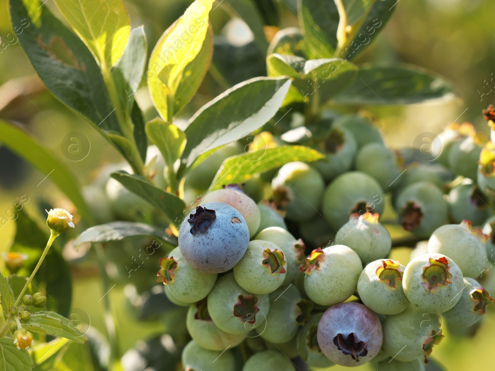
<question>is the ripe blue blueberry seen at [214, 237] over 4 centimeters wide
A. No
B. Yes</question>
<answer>A</answer>
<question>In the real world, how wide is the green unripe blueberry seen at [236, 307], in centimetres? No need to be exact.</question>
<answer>1 centimeter.</answer>
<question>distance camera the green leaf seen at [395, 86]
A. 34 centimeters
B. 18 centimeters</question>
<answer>B</answer>
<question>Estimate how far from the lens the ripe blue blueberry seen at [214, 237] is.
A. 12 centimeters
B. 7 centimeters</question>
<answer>A</answer>
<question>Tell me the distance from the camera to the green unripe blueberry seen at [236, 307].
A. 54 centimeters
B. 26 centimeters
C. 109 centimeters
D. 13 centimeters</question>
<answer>D</answer>
